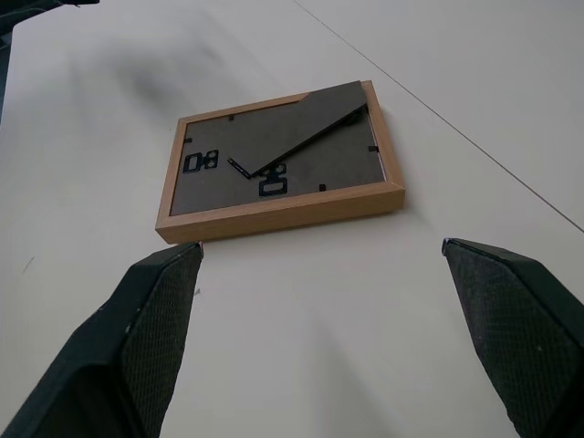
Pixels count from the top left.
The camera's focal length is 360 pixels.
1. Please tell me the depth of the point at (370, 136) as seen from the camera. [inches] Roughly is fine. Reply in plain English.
Around 10 inches.
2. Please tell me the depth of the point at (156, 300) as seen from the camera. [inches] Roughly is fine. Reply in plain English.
Around 3 inches.
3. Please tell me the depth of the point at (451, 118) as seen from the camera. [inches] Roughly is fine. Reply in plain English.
Around 11 inches.
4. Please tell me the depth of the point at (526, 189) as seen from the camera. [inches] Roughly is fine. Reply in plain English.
Around 9 inches.
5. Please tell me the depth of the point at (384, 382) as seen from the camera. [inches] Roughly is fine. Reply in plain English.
Around 7 inches.
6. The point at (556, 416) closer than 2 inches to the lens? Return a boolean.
false
